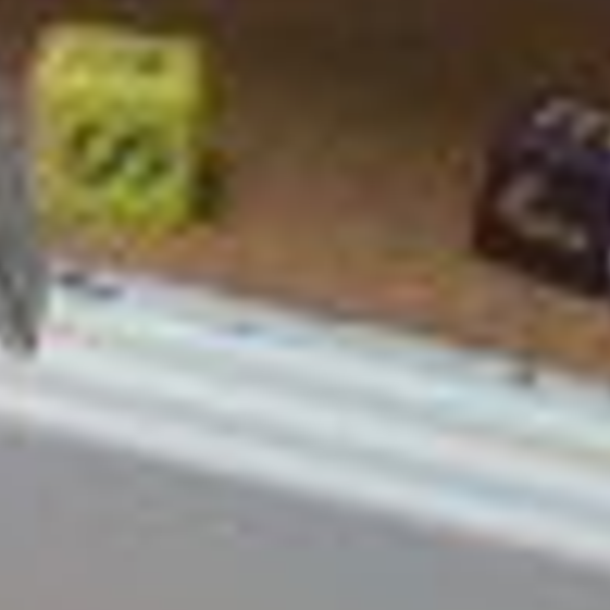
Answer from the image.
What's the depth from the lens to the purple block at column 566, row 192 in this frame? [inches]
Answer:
12.9 inches
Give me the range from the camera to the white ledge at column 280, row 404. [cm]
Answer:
29.1 centimetres
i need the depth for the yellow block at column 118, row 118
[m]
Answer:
0.331 metres
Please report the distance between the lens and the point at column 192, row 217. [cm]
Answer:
34.2 centimetres
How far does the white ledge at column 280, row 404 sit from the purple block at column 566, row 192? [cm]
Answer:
9.5 centimetres
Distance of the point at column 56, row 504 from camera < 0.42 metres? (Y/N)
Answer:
Y
